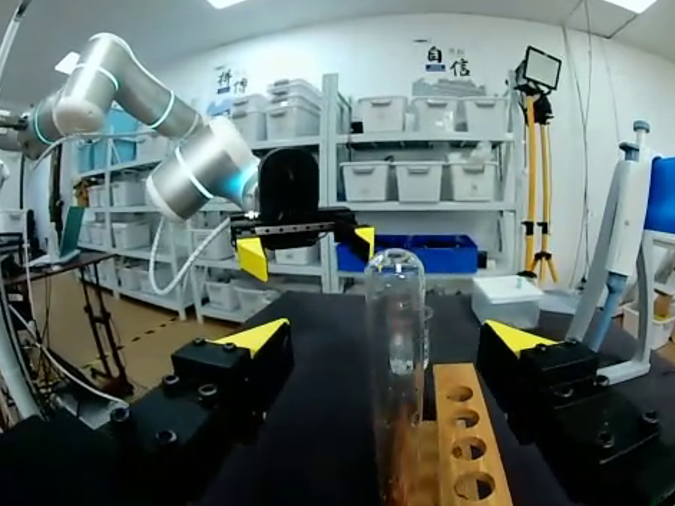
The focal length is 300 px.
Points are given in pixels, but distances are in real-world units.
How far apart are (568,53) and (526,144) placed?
1387mm

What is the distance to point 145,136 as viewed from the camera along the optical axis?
7.448ft

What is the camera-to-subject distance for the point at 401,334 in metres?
0.095

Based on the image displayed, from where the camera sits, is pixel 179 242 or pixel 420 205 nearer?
pixel 420 205

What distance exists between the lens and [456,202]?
1618 millimetres

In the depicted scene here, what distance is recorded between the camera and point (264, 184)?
316mm

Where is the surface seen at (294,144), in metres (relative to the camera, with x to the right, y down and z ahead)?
(-0.295, -0.697, 1.869)

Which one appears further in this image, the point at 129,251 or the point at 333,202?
the point at 129,251

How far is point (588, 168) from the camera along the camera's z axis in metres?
1.774

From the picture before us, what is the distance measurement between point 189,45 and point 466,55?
2801mm

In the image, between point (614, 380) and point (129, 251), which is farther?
point (129, 251)

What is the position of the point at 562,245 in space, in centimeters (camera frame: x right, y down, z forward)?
(178.7, -0.9, 194.1)

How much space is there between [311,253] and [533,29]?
8.826ft

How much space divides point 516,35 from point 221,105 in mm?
2817

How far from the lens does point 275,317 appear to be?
0.596m

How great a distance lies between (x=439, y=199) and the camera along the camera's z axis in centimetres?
163.9

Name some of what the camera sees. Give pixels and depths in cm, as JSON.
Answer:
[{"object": "test tube", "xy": [397, 369], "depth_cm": 10.0}]

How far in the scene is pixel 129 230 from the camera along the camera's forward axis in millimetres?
2562
